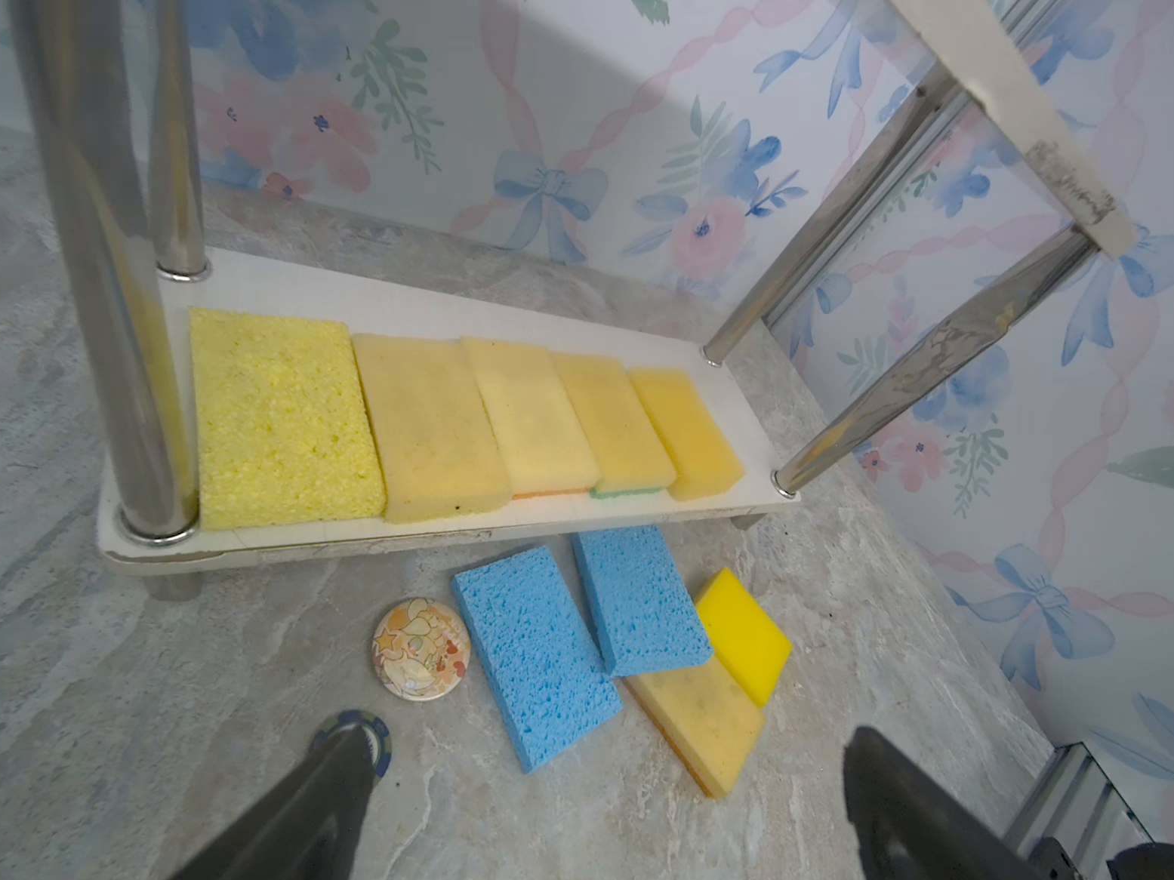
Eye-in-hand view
### To pick up the blue sponge at (539, 655), how wide is it across?
3.0 in.

### What's the distance to the bright yellow sponge at (750, 646) from the camera position?
16.3 in.

### The post at (66, 32) and the blue sponge at (539, 655): which is further from the camera?
The blue sponge.

